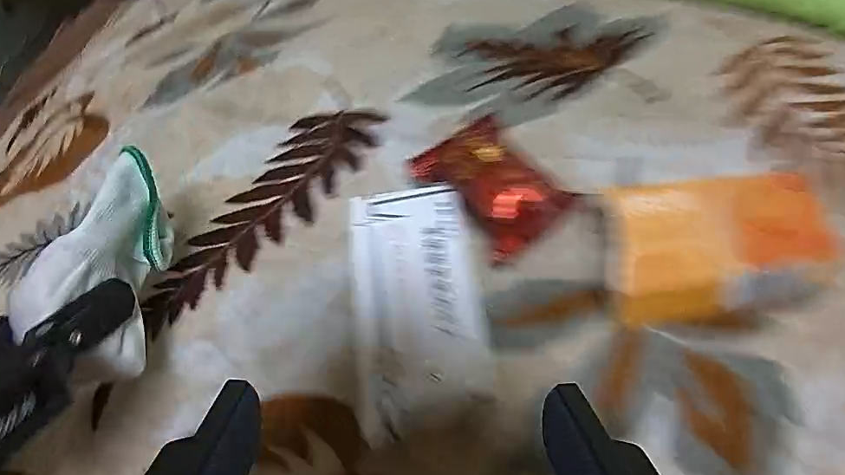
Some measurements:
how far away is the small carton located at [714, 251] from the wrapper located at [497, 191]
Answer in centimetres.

around 9.5 cm

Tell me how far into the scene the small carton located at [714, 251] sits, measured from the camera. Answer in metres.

around 0.183 m

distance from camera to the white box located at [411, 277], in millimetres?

around 225 mm

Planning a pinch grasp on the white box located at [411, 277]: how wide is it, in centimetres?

around 5.8 cm

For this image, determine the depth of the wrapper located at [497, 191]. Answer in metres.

around 0.225 m

